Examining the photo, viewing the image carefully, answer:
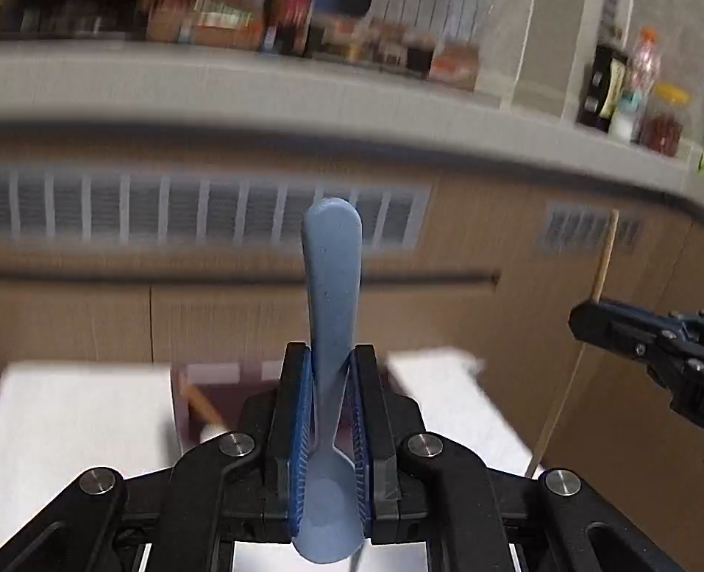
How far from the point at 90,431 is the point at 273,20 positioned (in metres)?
0.79

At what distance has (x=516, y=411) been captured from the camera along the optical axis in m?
0.82

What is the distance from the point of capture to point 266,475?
7.9cm

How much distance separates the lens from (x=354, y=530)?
5.30 inches

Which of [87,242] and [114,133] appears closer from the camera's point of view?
[114,133]

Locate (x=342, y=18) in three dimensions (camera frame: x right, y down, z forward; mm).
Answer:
(-15, -577, 859)

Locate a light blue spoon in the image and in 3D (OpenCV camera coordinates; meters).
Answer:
[332, 283], at (-0.004, -0.001, 0.098)

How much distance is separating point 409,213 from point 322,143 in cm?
13.3

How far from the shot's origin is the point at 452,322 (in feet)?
2.00

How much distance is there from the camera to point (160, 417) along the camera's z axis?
1.357ft

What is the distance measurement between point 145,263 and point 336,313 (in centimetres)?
36.8

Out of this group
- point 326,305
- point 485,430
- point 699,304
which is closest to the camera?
point 326,305

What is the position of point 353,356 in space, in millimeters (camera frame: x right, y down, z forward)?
(0, 18, 117)

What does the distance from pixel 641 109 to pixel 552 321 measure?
0.58 m

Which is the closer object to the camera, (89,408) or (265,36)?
(89,408)

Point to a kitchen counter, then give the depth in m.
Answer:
[178, 84], 0.318 m

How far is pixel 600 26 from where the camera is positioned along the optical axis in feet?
2.86

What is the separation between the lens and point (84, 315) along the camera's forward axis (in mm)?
416

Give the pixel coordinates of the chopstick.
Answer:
(605, 254)

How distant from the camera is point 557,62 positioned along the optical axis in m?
0.95
